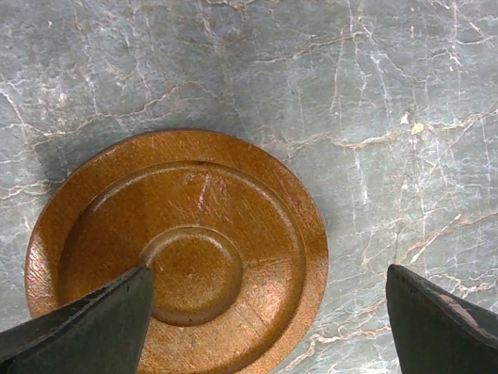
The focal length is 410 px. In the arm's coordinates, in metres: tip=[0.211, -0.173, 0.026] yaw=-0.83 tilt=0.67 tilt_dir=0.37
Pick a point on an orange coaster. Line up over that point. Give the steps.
Orange coaster: pixel (184, 204)
Spot straight below the gripper: (258, 266)
Gap right in the picture ≈ -0.028 m
Gap up in the picture ≈ 0.026 m
Picture right, in the arm's axes = (cos(yaw), sin(yaw)) = (cos(-0.83), sin(-0.83)) = (0.675, -0.738)
Picture up, in the arm's axes = (-sin(yaw), cos(yaw)) = (0.738, 0.675)
Move = gap right × picture right + gap up × picture up = -0.028 × (0.675, -0.738) + 0.026 × (0.738, 0.675) = (0.000, 0.038) m
Goal = tip + move = (0.211, -0.173) + (0.000, 0.038) = (0.211, -0.135) m
Length of the move = √(0.000² + 0.038²) = 0.038 m
Lined up to begin with (within 0.02 m)? 0.038 ≥ 0.02, so no
